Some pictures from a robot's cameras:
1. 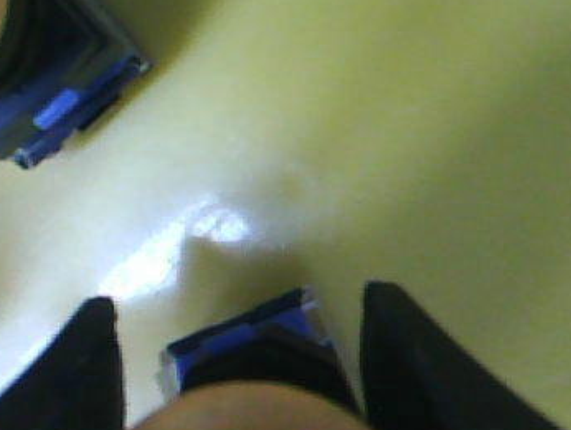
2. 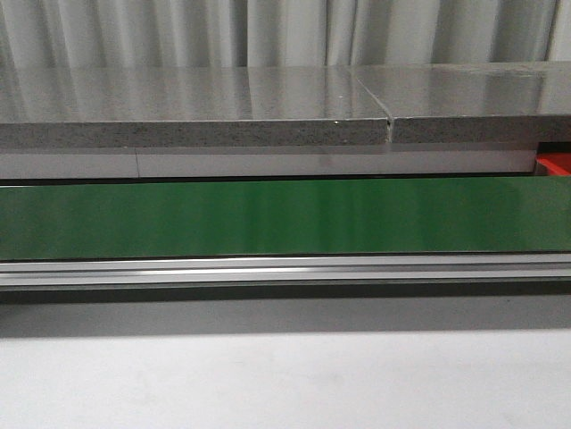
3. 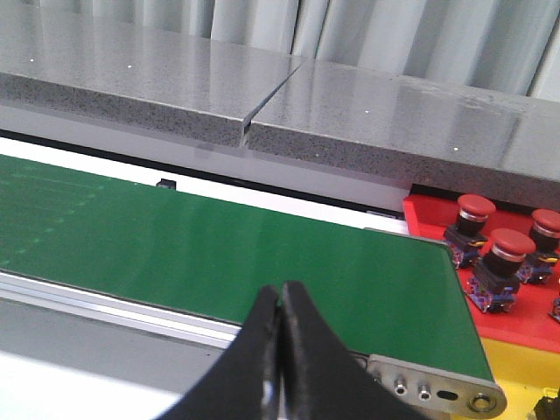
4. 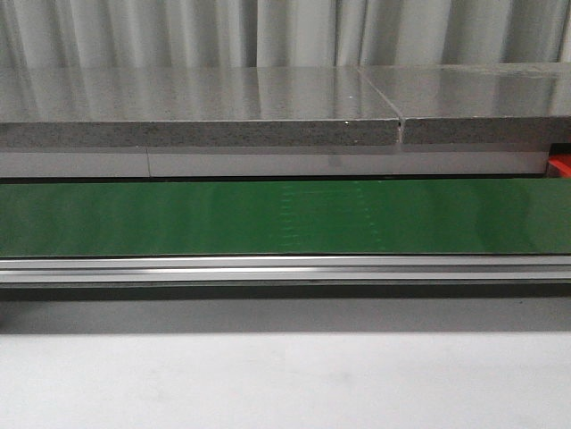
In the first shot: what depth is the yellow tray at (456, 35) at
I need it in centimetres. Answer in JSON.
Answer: {"result_cm": 16.6}
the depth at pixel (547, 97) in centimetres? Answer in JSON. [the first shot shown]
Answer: {"result_cm": 16.5}
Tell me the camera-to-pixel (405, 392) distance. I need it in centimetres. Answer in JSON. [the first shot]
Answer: {"result_cm": 9.6}
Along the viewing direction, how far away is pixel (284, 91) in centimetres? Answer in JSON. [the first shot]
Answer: {"result_cm": 16.8}
